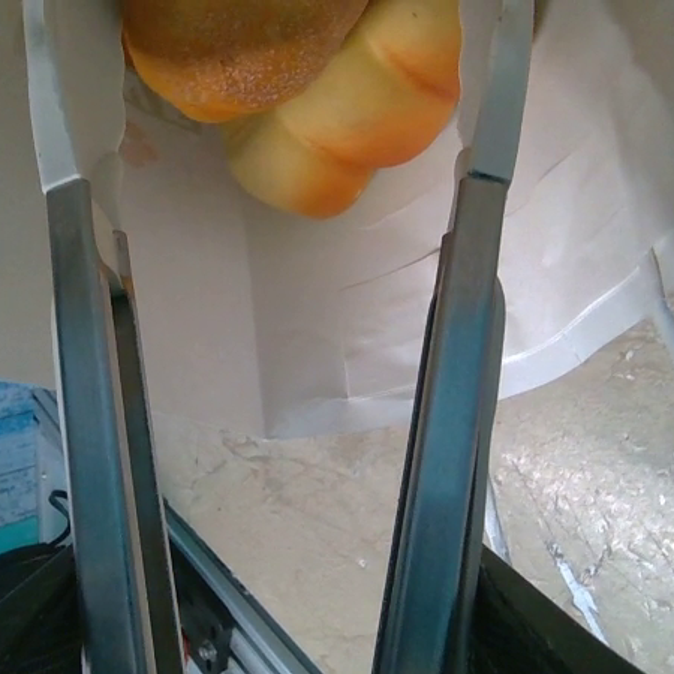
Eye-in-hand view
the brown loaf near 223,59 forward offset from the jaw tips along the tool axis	7 centimeters.
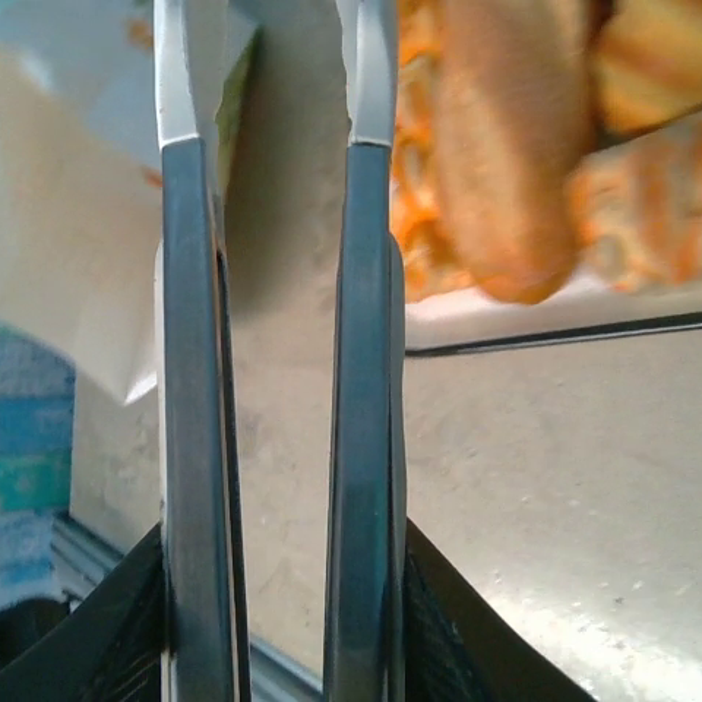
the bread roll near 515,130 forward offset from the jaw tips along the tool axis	18 centimeters.
